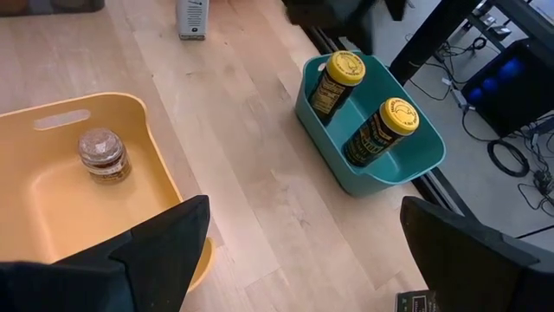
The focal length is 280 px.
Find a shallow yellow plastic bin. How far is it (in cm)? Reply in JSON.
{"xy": [64, 212], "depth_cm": 28.1}
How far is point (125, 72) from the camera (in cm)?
38.4
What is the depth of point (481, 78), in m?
2.044
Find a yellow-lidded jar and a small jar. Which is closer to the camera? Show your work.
Yellow-lidded jar: pixel (343, 74), depth ≈ 34.4 cm
Small jar: pixel (102, 152), depth ≈ 26.2 cm
Compare the depths: 26.2 < 34.4
Closer to the camera: small jar
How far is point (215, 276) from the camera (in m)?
0.295
